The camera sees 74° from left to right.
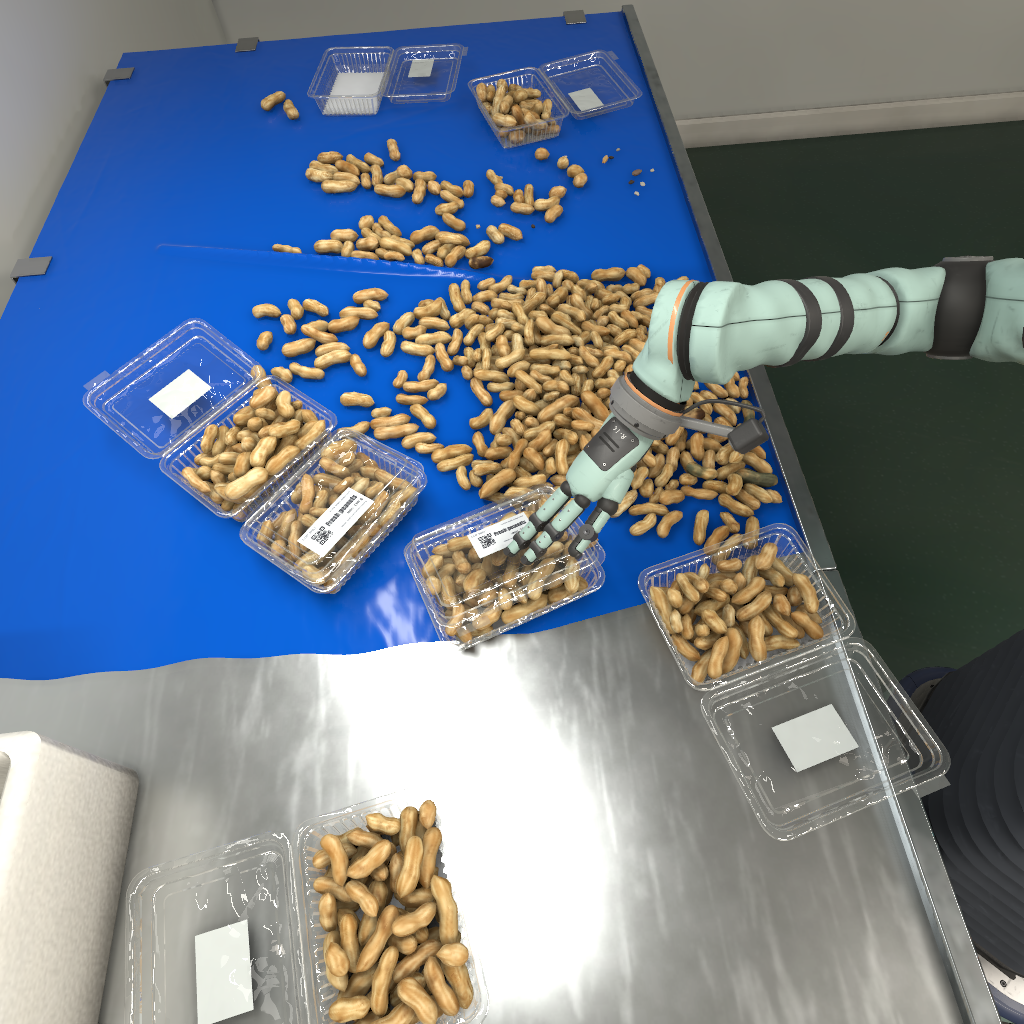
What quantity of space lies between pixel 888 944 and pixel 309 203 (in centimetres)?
115.2

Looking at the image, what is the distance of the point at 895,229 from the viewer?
218.2cm

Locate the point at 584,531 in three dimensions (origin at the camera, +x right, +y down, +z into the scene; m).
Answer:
(0.062, 0.017, 0.580)

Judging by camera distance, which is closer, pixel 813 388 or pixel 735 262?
pixel 813 388

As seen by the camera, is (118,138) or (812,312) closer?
(812,312)

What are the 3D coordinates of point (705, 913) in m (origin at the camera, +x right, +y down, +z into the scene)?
(0.155, 0.322, 0.543)

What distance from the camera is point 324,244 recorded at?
38.51 inches

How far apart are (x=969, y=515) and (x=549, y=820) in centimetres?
151.4

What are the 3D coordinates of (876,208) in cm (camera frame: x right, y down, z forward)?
(120.8, -100.5, 224.1)

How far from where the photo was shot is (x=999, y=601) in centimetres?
151.0

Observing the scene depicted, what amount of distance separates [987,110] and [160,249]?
2.84m

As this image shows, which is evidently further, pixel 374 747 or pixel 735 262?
pixel 735 262

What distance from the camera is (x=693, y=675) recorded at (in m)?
0.63

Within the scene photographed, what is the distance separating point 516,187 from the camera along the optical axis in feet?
3.47

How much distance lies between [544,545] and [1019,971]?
977mm

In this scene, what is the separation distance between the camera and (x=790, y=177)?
2.35m

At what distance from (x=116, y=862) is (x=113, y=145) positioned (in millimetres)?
1163

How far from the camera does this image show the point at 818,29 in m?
2.17

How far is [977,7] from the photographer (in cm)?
215.4

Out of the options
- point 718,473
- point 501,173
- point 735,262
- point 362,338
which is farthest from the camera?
point 735,262

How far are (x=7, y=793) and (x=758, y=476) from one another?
2.347 ft

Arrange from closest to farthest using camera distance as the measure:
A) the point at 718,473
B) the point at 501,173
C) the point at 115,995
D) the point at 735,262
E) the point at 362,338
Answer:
the point at 115,995 < the point at 718,473 < the point at 362,338 < the point at 501,173 < the point at 735,262

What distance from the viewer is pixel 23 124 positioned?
1.12 meters
